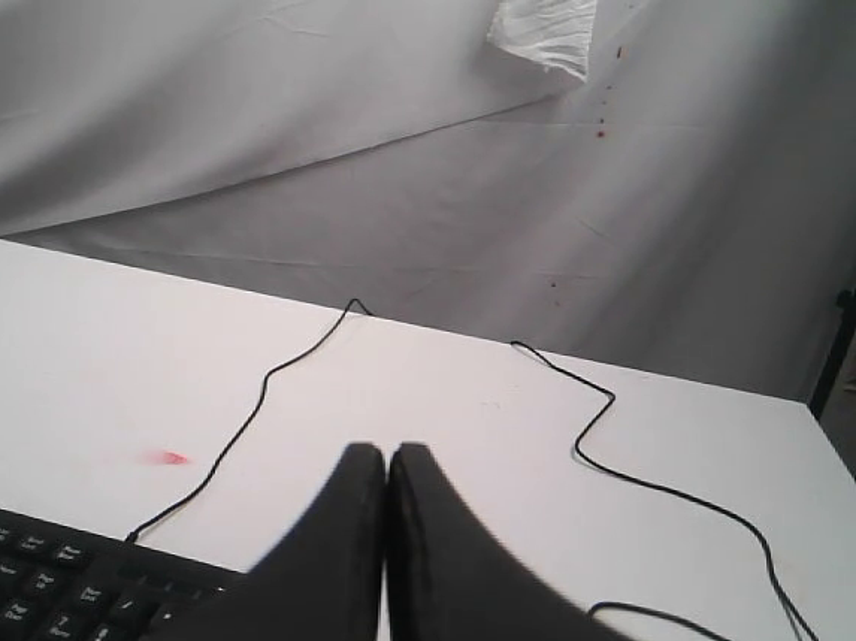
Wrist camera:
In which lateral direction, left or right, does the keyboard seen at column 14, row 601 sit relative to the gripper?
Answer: Left
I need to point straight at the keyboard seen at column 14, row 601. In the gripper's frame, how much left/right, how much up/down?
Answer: 15.8 centimeters to the left, 15.2 centimeters down
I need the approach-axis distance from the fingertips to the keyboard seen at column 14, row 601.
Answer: 16.3 centimeters
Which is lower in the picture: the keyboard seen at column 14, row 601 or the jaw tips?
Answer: The keyboard seen at column 14, row 601
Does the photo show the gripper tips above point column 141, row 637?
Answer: Yes
